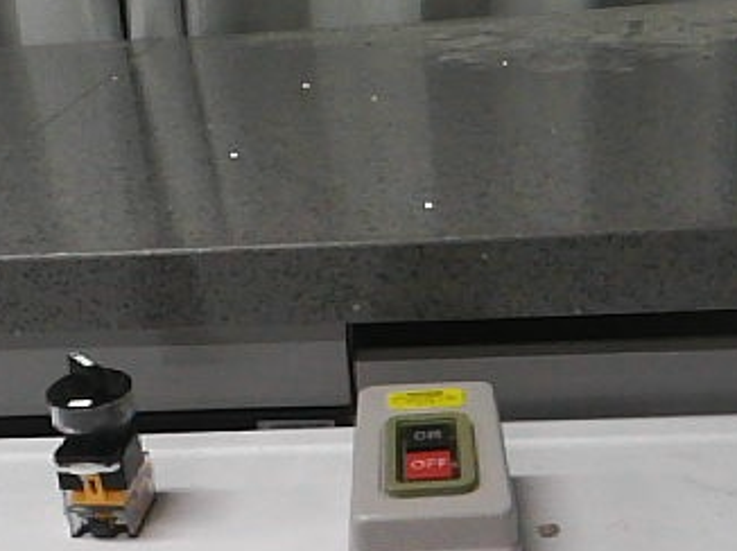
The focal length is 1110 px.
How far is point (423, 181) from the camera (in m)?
0.566
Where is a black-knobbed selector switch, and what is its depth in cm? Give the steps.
Position in the image: (100, 455)
Edge pixels: (80, 353), (116, 533)
Size in the image = √((116 - 80)² + (533 - 353)²) = 184 px
Physical size ≈ 7.6 cm
Distance from the camera = focal length × physical size / size in the image = 1110 × 7.6 / 184 = 45.8 cm
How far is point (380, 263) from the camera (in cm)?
49.0
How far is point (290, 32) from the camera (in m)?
1.038
